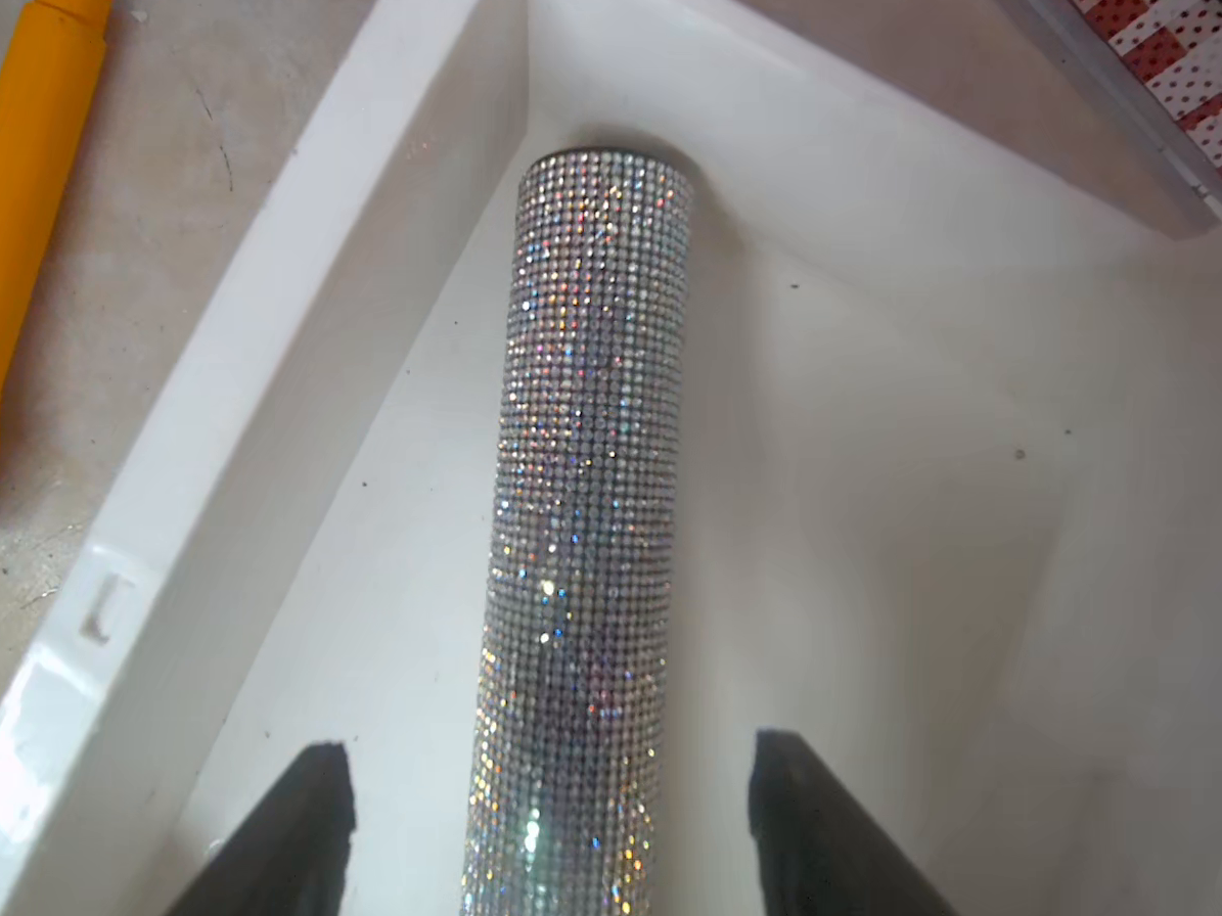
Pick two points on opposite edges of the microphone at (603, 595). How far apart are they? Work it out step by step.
Real size ≈ 3.9 cm
Edge pixels: (487, 587), (669, 600)
Size in pixels = √((669 - 487)² + (600 - 587)²) = 182 px
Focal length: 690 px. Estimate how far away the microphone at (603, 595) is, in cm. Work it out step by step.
Depth = focal length · real size / size in pixels = 690 · 3.9 / 182 = 14.8 cm
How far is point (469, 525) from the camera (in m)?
0.170
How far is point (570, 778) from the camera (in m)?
0.139
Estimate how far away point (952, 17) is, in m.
0.381
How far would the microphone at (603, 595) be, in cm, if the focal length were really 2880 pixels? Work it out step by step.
Depth = focal length · real size / size in pixels = 2880 · 3.9 / 182 = 61.7 cm
